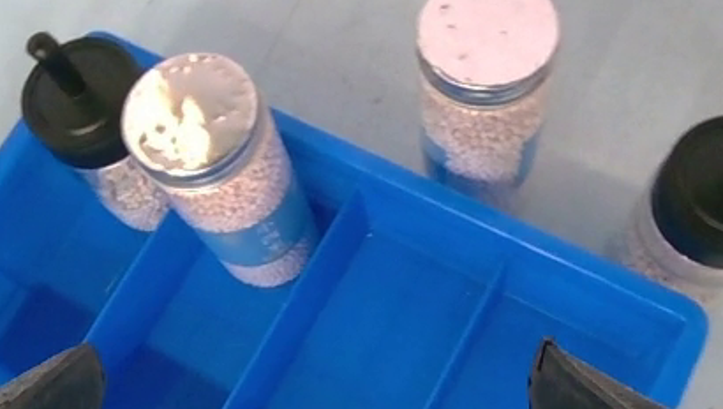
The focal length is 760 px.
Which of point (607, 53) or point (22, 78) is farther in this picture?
point (22, 78)

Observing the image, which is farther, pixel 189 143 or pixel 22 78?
pixel 22 78

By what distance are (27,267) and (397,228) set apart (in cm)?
21.7

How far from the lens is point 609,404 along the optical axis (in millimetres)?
109

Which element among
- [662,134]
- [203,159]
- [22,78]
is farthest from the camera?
[22,78]

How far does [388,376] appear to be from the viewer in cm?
40.7

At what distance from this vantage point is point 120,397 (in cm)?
41.6

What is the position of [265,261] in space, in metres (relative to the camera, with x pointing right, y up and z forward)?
(-0.050, -0.030, 0.391)

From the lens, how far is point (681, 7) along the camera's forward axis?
1.576 ft

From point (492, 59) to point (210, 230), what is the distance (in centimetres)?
14.6

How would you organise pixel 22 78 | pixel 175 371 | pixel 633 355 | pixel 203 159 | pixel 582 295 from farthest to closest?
1. pixel 22 78
2. pixel 175 371
3. pixel 633 355
4. pixel 582 295
5. pixel 203 159

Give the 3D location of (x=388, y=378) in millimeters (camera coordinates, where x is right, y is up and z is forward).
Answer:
(15, -94, 406)

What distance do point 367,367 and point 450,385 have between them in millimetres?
46

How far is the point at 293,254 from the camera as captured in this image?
0.407 meters

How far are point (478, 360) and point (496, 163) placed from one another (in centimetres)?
11.1

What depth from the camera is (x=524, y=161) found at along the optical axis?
0.377 meters

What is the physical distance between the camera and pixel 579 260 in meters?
0.339

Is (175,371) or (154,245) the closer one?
(154,245)

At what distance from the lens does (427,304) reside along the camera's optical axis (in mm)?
420

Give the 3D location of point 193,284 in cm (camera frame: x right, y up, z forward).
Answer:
(-9.9, -4.7, 43.8)

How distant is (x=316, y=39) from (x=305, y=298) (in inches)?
7.46

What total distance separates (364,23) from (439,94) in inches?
7.64

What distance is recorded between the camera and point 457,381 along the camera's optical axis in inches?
15.83
